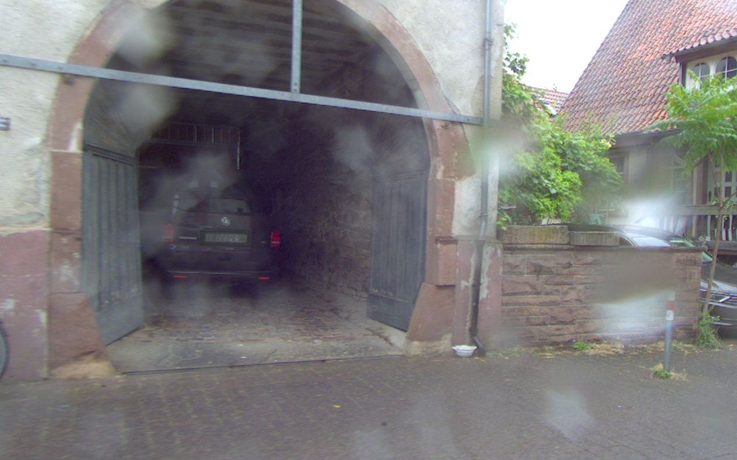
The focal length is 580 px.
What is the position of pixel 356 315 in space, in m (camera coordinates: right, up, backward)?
(-0.17, -1.15, -7.97)

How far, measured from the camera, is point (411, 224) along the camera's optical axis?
6.99 metres

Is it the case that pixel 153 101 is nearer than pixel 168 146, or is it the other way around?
pixel 153 101

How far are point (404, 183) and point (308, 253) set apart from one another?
384cm

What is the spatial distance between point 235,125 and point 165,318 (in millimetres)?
8771

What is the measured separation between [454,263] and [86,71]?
4.15 m

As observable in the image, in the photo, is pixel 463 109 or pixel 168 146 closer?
pixel 463 109

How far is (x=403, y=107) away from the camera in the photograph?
728 cm

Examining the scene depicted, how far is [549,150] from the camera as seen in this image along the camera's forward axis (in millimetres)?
11279

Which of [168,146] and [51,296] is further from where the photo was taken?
[168,146]

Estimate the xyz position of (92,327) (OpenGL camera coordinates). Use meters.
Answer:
(-2.67, -0.91, -5.63)

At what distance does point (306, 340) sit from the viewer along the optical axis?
6.84 m

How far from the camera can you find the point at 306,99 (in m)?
5.92

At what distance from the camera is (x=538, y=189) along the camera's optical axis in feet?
32.1

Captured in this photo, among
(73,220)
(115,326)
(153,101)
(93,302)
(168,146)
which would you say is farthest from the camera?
(168,146)

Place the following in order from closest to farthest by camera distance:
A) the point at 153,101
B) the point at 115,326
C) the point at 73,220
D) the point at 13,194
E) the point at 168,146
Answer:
the point at 13,194 → the point at 73,220 → the point at 115,326 → the point at 153,101 → the point at 168,146

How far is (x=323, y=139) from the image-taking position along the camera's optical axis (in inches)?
397

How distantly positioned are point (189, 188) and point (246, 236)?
1050 millimetres

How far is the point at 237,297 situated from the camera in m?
8.62

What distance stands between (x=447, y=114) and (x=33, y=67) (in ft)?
13.4

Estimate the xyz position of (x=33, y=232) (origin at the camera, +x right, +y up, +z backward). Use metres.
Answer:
(-2.78, -0.02, -4.86)

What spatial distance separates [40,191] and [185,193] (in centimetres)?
334

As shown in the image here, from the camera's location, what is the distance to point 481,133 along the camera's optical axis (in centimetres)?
677
